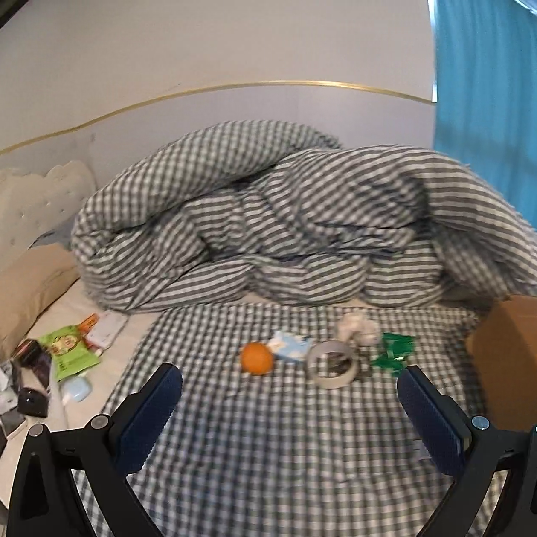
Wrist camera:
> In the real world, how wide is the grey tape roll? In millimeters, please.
Approx. 86 mm
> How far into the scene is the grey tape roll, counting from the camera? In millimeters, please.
Approx. 454 mm
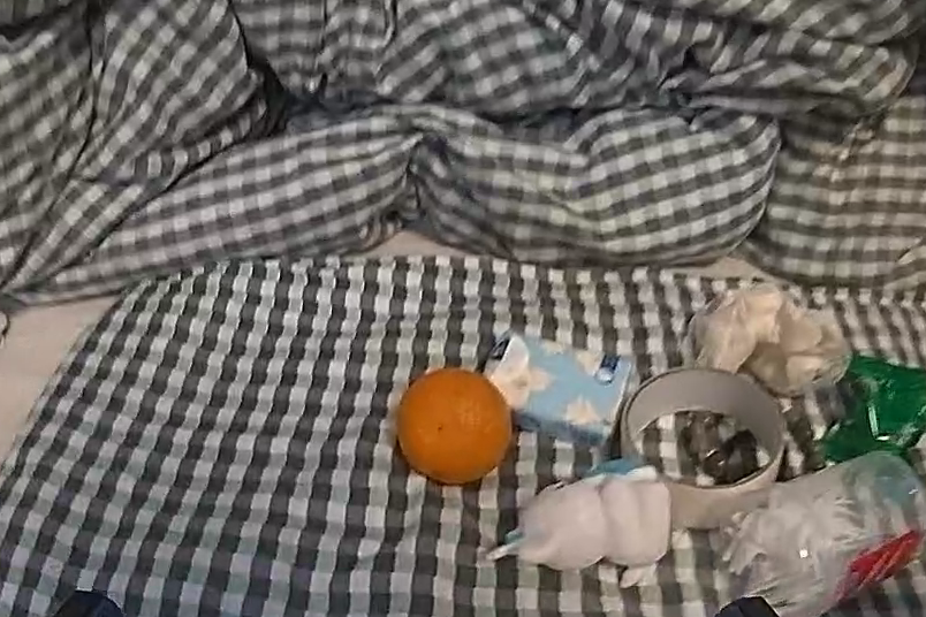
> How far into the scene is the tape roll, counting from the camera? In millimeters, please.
Approx. 363 mm
